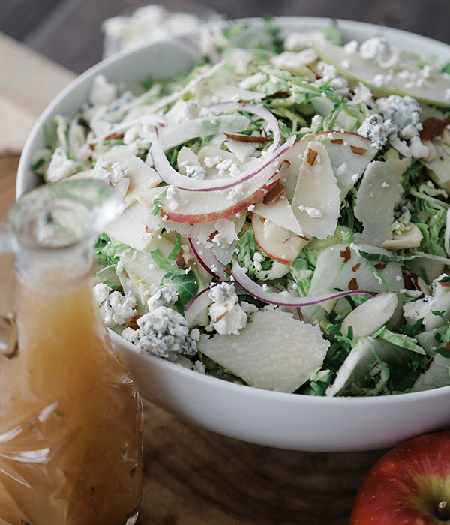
From the image, estimate how long the sliced almond at 370,315 really is. I need it in centimeters.
2.5 cm
What is the true length of the blue cheese crumble at 162,334, not its size in pixels?
(A) 1.2 cm (B) 2.6 cm
B
width of the sliced almond at 370,315? I need it in centimeters.
1.2 cm
